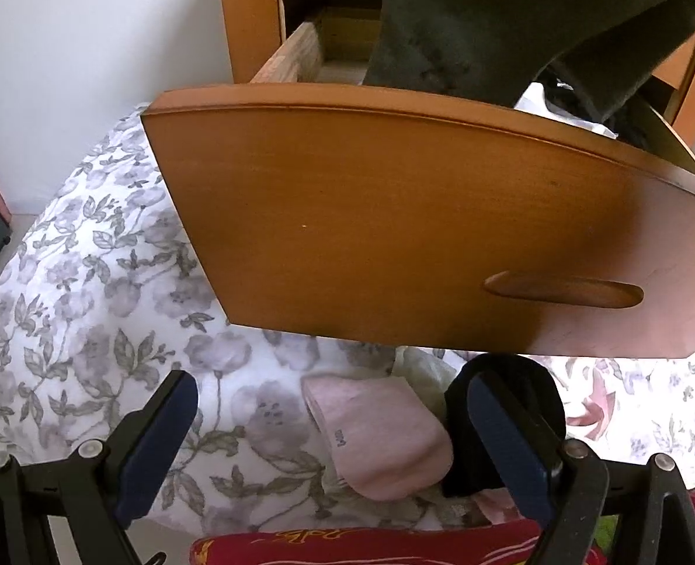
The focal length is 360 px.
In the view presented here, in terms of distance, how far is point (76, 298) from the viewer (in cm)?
35.7

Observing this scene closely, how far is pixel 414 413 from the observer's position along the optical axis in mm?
247

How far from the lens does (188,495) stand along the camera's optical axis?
0.821 feet

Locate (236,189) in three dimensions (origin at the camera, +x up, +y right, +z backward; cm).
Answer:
(3.5, -4.1, -12.5)

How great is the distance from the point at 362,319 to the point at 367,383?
0.121 meters

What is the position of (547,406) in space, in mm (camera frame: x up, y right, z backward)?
(-73, 119, -180)

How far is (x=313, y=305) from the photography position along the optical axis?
0.613ft

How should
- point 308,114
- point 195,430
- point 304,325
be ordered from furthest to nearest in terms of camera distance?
point 195,430
point 304,325
point 308,114

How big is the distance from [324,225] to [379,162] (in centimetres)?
3.7

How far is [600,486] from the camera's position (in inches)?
2.05

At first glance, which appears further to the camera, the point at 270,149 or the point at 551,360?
the point at 551,360

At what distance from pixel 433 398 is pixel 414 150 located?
25.7cm

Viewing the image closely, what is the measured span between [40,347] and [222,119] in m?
0.419

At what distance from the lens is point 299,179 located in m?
0.119

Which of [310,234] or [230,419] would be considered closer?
[310,234]

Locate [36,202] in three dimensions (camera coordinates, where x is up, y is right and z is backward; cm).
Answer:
(31.3, -122.7, -99.5)

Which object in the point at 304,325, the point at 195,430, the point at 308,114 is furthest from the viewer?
the point at 195,430

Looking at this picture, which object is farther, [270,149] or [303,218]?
[303,218]

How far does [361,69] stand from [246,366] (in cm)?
32.3

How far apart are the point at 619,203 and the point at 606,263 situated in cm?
3.7

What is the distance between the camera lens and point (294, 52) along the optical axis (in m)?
0.217

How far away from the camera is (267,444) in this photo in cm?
28.5

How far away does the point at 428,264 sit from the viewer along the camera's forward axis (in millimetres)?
149
